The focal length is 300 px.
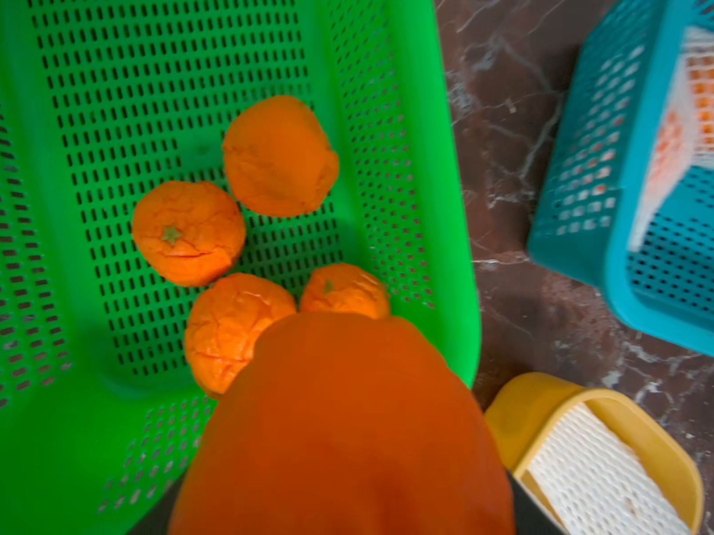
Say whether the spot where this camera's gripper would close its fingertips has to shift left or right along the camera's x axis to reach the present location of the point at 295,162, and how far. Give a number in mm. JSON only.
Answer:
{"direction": "left", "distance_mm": 30}

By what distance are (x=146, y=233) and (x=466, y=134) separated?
0.24 meters

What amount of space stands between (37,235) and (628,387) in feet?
1.62

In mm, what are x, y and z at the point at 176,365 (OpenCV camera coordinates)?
(-132, 67, 213)

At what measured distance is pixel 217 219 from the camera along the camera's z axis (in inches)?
6.48

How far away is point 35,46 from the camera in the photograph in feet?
0.60

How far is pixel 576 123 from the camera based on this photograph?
23.6cm

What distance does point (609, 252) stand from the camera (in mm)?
158

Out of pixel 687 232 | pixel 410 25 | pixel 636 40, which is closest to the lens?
pixel 410 25

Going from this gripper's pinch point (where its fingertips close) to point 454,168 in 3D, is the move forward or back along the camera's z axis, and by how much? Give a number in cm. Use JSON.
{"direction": "forward", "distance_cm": 4.8}

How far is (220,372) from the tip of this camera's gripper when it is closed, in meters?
0.09

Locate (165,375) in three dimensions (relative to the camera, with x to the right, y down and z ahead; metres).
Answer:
(-0.137, 0.072, 0.210)

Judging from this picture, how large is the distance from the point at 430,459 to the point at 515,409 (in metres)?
0.22

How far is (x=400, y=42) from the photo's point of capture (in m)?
0.14

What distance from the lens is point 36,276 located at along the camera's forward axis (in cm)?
17.6

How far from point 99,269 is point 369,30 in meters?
0.22

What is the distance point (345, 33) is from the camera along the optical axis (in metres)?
0.19

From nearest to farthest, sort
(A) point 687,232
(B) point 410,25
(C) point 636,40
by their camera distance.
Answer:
(B) point 410,25
(C) point 636,40
(A) point 687,232

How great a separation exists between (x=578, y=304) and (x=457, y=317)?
20.2cm

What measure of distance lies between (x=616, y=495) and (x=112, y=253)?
38.3 centimetres

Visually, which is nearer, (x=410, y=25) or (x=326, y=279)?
(x=410, y=25)

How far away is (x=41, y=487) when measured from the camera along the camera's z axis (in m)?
0.14

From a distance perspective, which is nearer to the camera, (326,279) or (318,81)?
(326,279)

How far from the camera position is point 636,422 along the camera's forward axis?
227 mm

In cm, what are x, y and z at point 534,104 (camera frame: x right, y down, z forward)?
(15.2, -13.2, 26.4)

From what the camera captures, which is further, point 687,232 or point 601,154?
point 687,232

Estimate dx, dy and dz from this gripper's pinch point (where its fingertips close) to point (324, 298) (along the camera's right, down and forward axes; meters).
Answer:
(-0.017, -0.033, 0.086)
